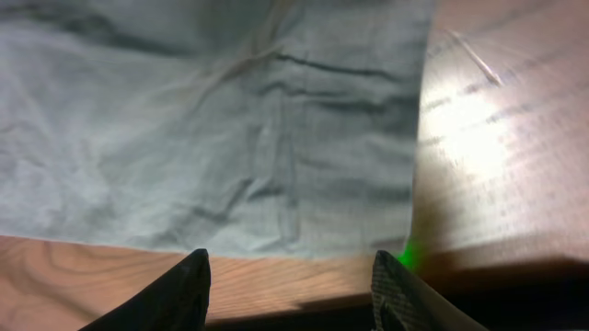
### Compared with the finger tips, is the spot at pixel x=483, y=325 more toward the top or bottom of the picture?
Bottom

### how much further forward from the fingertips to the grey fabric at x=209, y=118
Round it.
Approximately 7 centimeters

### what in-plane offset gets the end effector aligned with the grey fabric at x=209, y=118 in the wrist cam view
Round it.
Left by 4 centimeters and up by 3 centimeters

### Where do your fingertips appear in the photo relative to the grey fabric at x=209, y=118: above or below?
Below

